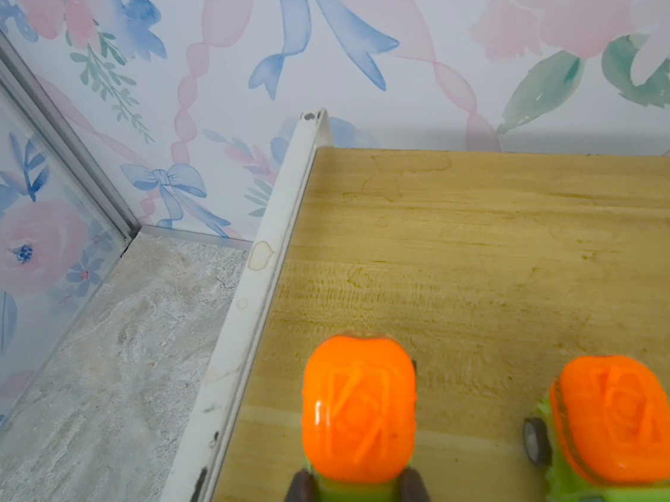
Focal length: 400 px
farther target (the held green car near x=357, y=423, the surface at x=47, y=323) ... the surface at x=47, y=323
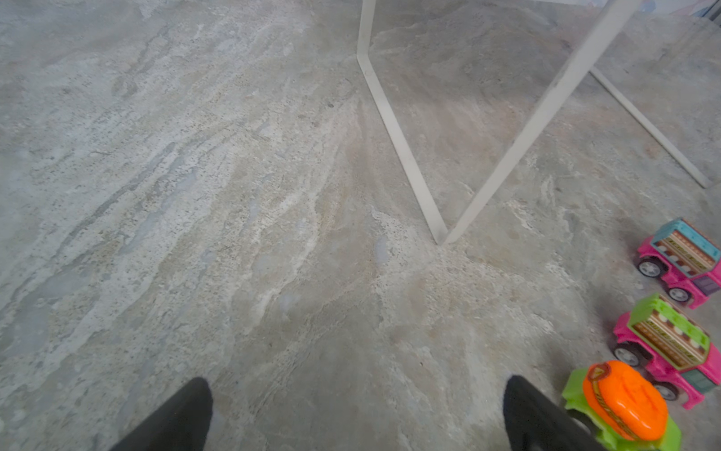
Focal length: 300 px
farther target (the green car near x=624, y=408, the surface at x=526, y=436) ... the green car near x=624, y=408
